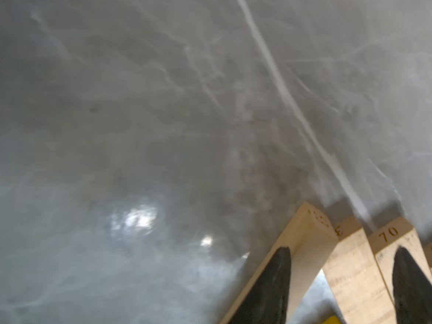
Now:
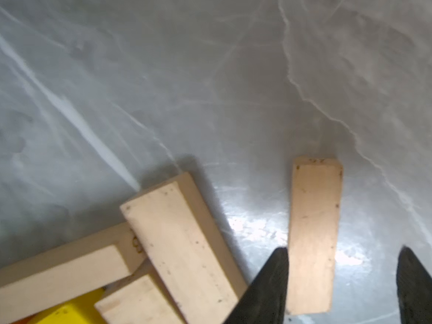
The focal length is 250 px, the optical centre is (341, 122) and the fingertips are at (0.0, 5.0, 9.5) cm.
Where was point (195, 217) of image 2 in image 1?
[425, 256]
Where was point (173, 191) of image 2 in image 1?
[413, 237]
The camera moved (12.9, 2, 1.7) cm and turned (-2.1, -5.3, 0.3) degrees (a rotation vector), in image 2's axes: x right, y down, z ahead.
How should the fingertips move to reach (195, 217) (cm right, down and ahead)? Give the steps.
Same point in image 1: (425, 256)
Lens distortion: small
Without the rotation = (425, 256) rotated by (2.1, 5.3, -0.3) degrees = (450, 248)
Parallax in x = 450 - 195 = 255 px
Pixels from centre = 450 - 341 = 109 px
Depth = (focal length * move right - pixels from centre * move ahead) / parallax = (250 * 12.9 - 109 * 1.7) / 255 = (3225 - 185.3) / 255 = 3039.7 / 255 = 11.9 cm
Right of the camera ~ -6.9 cm
Down from the camera ~ 4.2 cm
From the fingertips = (right, down, depth) - fingertips = (-6.9, 4.2, 11.9) - (0.0, 5.0, 9.5) = (-6.9, -0.8, 2.4) cm
Would the fingertips close on that exact spot? no
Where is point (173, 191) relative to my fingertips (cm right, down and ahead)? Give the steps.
Same point in image 1: (413, 237)
Lens distortion: small
Without the rotation = (413, 237) rotated by (2.1, 5.3, -0.3) degrees = (438, 229)
Parallax in x = 438 - 173 = 265 px
Pixels from centre = 438 - 341 = 97 px
Depth = (focal length * move right - pixels from centre * move ahead) / parallax = (250 * 12.9 - 97 * 1.7) / 265 = (3225 - 164.9) / 265 = 3060.1 / 265 = 11.5 cm
Right of the camera ~ -7.8 cm
Down from the camera ~ 3.0 cm
From the fingertips = (right, down, depth) - fingertips = (-7.8, 3.0, 11.5) - (0.0, 5.0, 9.5) = (-7.8, -2.0, 2.0) cm
Would the fingertips close on that exact spot? no
